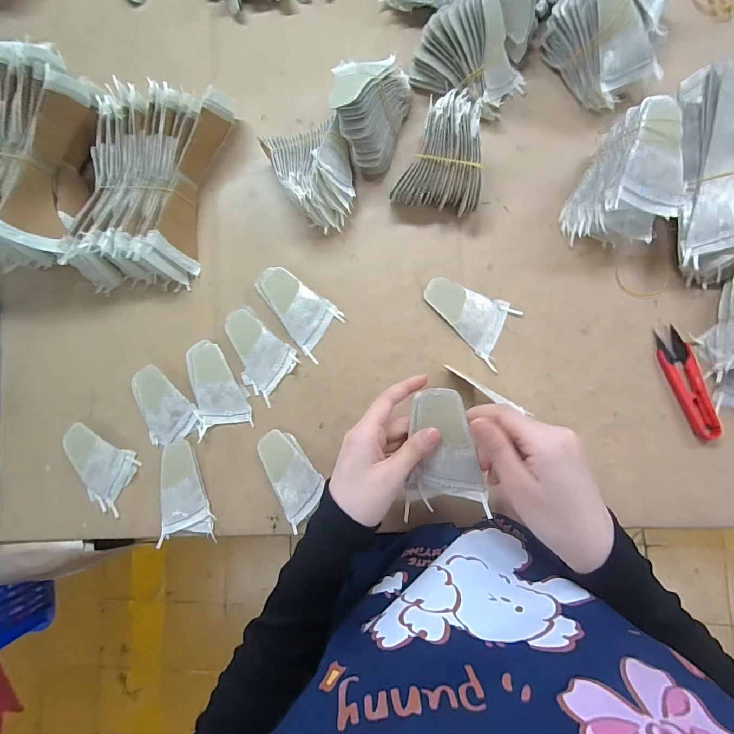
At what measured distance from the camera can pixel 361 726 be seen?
195 millimetres

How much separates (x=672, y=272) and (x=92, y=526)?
696mm

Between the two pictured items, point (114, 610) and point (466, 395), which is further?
point (114, 610)

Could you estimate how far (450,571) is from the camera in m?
0.286

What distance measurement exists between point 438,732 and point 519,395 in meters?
0.296

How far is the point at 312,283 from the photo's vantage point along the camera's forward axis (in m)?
0.449

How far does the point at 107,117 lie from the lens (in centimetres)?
44.1

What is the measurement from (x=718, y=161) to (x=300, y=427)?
0.485 m

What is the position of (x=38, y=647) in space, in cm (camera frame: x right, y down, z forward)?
(-95.6, 81.4, 113.9)

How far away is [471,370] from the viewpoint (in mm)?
422

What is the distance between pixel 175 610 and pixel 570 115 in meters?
1.454

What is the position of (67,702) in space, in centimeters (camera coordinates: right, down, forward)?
(-86.3, 96.6, 112.9)

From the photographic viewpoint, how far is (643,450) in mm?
398

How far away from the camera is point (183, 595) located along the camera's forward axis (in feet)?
3.775

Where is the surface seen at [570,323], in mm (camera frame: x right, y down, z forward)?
(217, -46, 418)

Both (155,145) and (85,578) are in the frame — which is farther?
(85,578)

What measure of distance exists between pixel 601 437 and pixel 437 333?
0.198 metres

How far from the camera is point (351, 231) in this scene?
0.448 metres

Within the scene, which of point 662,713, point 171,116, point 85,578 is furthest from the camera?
point 85,578

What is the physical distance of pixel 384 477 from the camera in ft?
0.978

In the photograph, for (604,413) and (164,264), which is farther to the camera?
(164,264)

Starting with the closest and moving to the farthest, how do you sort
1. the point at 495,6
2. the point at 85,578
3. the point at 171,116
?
the point at 495,6 → the point at 171,116 → the point at 85,578

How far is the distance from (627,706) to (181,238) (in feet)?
1.759
